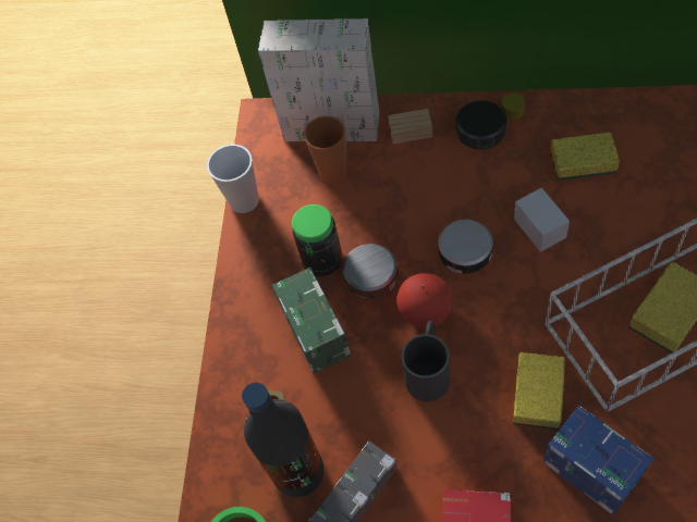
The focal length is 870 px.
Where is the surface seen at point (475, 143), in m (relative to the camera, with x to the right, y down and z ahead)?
(0.214, -0.199, 1.465)

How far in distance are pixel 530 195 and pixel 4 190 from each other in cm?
159.2

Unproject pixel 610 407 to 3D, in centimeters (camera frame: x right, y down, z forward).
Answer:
(37.0, 20.7, 122.7)

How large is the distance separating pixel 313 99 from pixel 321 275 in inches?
11.57

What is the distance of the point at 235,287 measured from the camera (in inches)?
55.17

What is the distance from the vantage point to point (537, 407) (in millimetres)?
1217

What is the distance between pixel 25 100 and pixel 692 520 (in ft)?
6.987

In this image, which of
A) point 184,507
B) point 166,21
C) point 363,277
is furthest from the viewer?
point 166,21

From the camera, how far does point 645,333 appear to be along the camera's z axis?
1.270 metres

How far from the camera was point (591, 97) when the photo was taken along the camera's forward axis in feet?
4.957

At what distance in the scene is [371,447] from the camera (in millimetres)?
1203

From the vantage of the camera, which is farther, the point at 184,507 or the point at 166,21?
the point at 166,21

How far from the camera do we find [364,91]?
1.402m

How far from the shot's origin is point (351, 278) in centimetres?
134.5

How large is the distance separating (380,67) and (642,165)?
0.516 meters

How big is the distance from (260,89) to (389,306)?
594 mm

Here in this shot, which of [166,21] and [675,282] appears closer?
[675,282]

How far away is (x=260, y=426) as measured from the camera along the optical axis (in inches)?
40.52

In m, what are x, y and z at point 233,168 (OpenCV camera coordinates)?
(-0.192, -0.155, 1.449)

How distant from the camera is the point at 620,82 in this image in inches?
64.45

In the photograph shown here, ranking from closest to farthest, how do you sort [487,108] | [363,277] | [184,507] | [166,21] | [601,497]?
1. [601,497]
2. [184,507]
3. [363,277]
4. [487,108]
5. [166,21]

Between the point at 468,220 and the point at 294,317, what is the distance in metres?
0.323

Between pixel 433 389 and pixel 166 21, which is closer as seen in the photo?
pixel 433 389
